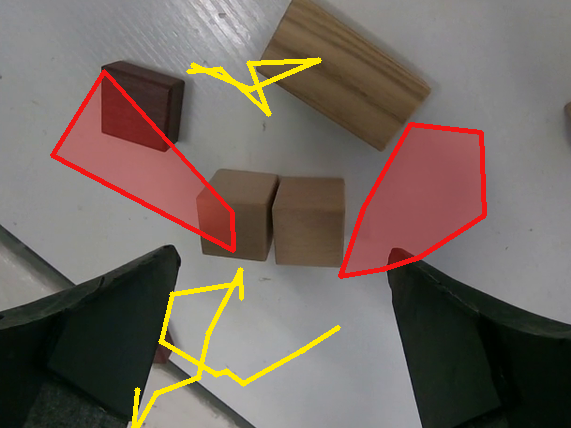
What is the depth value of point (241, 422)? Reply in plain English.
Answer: The camera is separated from point (241, 422) by 29.4 cm.
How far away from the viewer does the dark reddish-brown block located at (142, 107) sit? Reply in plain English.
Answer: From where the picture was taken, the dark reddish-brown block located at (142, 107) is about 15.4 cm away.
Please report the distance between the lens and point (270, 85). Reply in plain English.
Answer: From where the picture was taken, point (270, 85) is about 15.4 cm away.
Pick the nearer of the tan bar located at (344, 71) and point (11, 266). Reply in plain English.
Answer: Of the tan bar located at (344, 71) and point (11, 266), the lower depth value goes to the tan bar located at (344, 71).
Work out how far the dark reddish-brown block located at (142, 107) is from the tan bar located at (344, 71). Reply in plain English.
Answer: The distance separating the dark reddish-brown block located at (142, 107) and the tan bar located at (344, 71) is roughly 8.4 cm.
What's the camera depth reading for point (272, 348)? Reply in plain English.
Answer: The image puts point (272, 348) at a depth of 24.1 cm.
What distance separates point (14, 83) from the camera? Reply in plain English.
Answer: Along the camera's viewing axis, point (14, 83) is 17.2 cm out.
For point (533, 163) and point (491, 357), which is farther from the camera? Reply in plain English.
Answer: Of the two, point (533, 163) and point (491, 357), the farther is point (533, 163).
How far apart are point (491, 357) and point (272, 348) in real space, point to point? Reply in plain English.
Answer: The real-world distance between point (491, 357) and point (272, 348) is approximately 18.8 cm.
